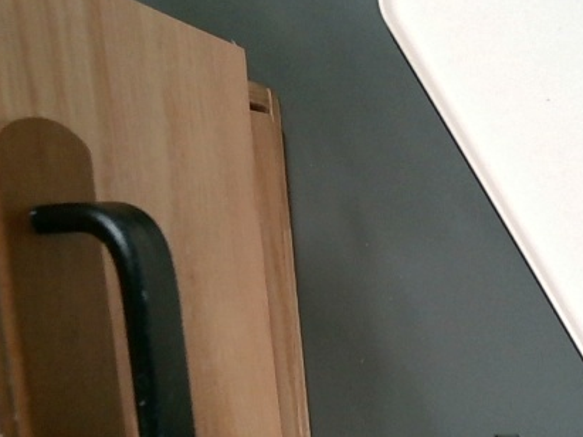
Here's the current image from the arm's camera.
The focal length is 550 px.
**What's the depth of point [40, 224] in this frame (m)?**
Looks like 0.149 meters.

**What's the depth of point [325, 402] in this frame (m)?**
Looks like 0.419 meters.

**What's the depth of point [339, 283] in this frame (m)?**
Looks like 0.408 meters.

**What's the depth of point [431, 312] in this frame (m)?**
Looks like 0.374 meters.

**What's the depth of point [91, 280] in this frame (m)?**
Looks like 0.164 meters.

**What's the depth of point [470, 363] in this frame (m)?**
Looks like 0.363 meters.

